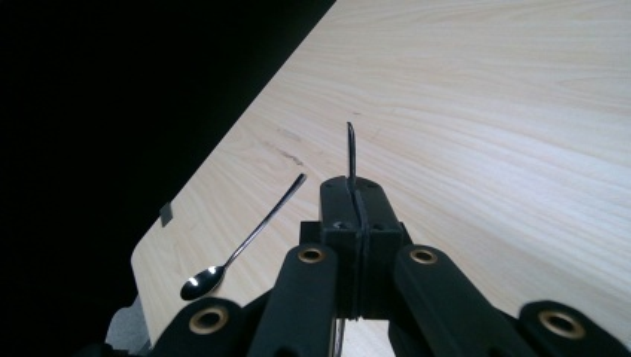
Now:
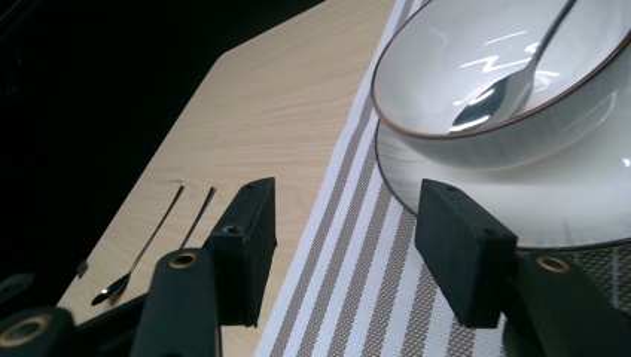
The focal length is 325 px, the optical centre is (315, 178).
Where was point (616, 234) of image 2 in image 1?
out of view
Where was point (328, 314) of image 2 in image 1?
out of view
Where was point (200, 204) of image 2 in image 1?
hidden
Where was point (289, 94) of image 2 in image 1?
[513, 102]
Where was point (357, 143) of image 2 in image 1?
out of view
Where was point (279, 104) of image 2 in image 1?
[489, 114]
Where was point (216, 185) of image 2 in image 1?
hidden
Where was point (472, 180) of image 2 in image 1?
out of view
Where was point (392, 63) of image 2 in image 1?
out of view
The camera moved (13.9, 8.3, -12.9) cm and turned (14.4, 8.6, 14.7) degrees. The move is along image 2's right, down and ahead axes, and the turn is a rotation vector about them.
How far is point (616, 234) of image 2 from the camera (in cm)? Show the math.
In image 1: out of view, so can't triangulate
Estimated depth ≈ 12.9 cm
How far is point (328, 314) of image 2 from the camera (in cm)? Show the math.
In image 1: out of view, so can't triangulate
Estimated depth ≈ 21.1 cm
